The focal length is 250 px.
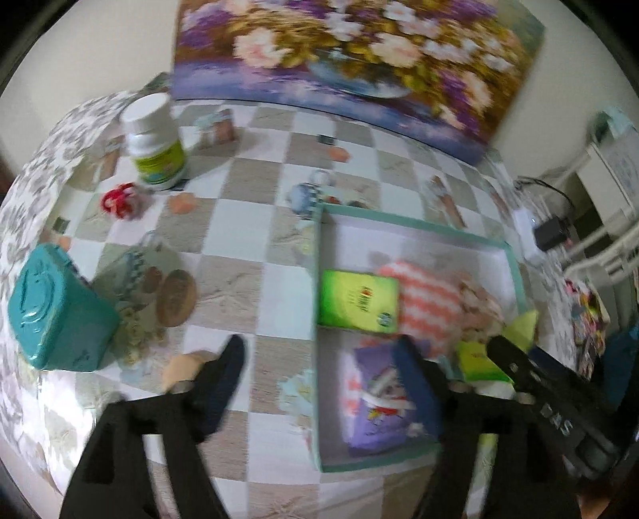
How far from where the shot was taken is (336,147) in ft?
1.003

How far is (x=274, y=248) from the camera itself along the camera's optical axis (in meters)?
0.233

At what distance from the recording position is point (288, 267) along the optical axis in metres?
0.229

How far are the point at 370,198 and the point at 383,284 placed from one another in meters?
0.134

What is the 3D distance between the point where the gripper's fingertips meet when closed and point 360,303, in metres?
0.070

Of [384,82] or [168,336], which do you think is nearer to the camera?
[168,336]

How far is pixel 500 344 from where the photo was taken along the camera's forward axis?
5.25 inches

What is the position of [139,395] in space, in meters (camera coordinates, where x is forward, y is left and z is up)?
(0.152, 0.156, -0.106)

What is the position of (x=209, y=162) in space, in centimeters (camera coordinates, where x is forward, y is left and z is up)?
(25.6, 13.2, 13.7)

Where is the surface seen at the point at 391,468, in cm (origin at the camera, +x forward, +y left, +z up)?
(17.1, -7.0, -18.5)

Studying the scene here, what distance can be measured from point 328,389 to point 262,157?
268mm

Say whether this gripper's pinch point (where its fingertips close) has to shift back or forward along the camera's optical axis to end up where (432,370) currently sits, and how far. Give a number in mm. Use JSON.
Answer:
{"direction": "back", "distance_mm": 46}

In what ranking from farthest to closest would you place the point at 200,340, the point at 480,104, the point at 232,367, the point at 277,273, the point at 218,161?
the point at 480,104 > the point at 218,161 > the point at 277,273 > the point at 200,340 > the point at 232,367

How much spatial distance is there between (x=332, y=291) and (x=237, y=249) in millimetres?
100

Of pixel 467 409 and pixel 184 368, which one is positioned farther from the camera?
pixel 184 368

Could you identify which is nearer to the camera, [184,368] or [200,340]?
[184,368]

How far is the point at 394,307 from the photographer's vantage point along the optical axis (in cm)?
18.6

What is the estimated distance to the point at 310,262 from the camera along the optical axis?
23.5 cm

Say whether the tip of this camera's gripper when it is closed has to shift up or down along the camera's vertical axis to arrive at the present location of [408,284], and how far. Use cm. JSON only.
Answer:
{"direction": "up", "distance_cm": 2.5}

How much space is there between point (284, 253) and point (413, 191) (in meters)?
0.203

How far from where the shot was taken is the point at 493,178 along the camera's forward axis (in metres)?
0.402

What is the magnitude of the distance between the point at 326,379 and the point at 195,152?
0.991 feet

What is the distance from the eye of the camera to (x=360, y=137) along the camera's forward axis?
328 millimetres

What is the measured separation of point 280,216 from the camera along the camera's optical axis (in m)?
0.247

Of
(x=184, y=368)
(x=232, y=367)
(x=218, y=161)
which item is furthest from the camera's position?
(x=218, y=161)

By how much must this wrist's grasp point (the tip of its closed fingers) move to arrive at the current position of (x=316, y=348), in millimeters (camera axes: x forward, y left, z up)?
(72, 1, -29)

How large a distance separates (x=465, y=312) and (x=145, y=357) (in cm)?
32.1
